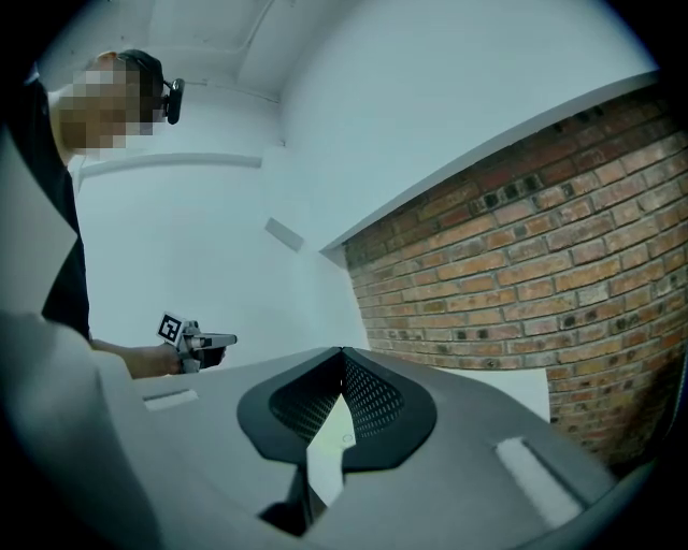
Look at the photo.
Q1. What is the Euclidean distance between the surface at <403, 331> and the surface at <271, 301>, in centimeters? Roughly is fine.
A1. The distance is about 66 cm.

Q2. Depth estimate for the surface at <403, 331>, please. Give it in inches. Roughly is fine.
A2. It's roughly 27 in from the lens.

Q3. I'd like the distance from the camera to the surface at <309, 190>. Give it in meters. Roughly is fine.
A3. Roughly 0.83 m from the viewpoint.

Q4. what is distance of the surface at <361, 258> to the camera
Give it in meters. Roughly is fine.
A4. Around 0.83 m.

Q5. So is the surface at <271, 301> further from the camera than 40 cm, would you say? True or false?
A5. true

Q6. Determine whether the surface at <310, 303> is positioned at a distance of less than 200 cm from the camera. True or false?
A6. true

